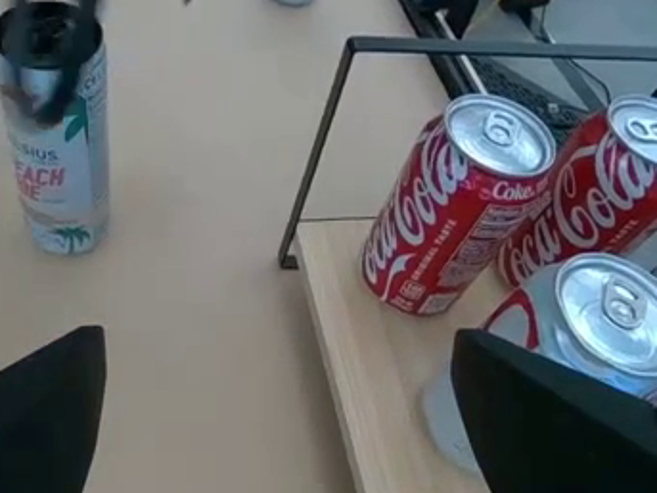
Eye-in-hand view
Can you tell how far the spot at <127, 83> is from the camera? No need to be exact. 52 cm
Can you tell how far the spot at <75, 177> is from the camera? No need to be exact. 35 cm
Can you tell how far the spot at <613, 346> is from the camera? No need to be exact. 26 cm
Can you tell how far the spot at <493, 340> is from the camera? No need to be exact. 11 cm
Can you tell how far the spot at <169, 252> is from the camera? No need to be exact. 44 cm
